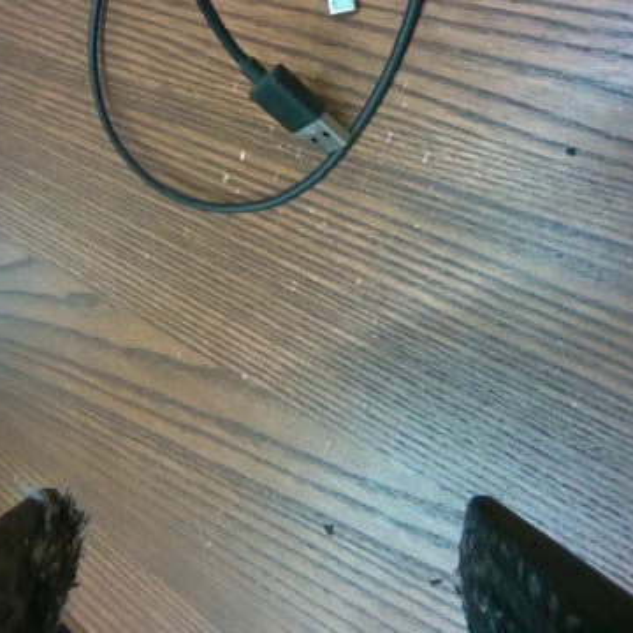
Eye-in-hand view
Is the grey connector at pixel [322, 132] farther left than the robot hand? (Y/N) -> N
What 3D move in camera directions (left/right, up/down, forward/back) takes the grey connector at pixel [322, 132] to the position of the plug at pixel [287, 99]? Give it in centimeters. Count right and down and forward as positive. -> (-1.1, -0.7, -0.8)
